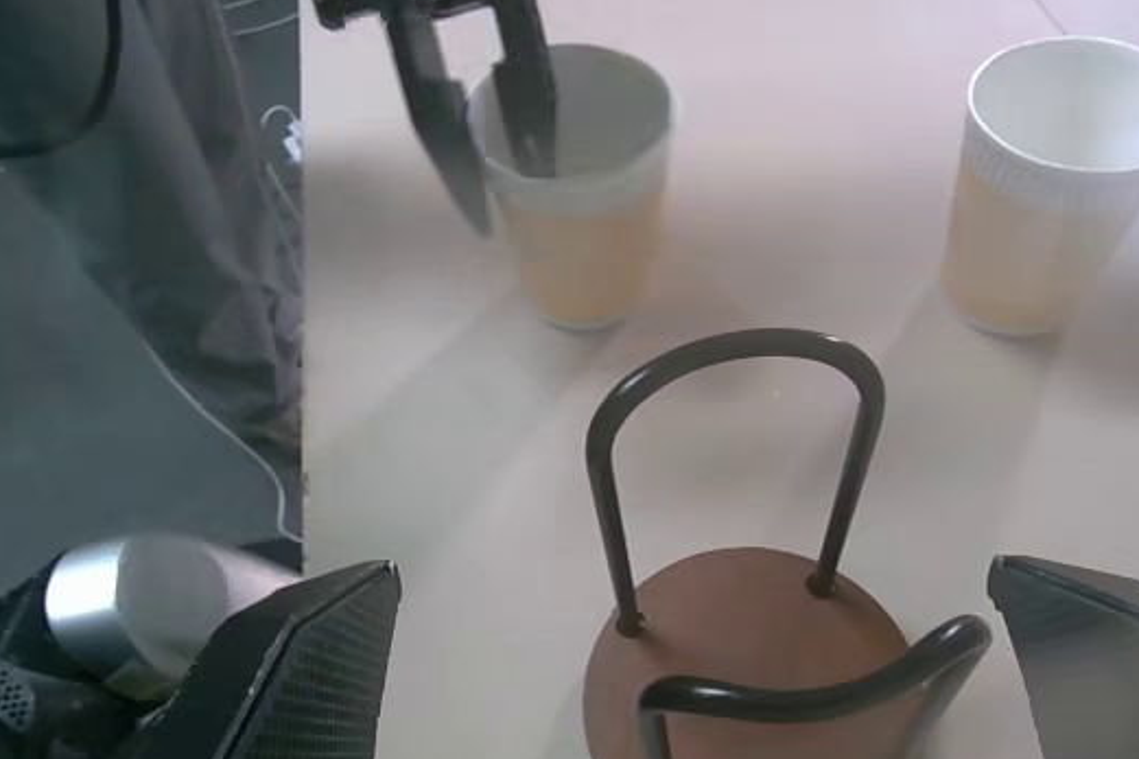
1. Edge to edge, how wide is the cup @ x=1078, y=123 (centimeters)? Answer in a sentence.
For the cup @ x=1078, y=123, the width is 6.8 centimeters.
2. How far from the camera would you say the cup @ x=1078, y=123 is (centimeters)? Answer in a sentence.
The cup @ x=1078, y=123 sits 31.3 centimeters from the camera.
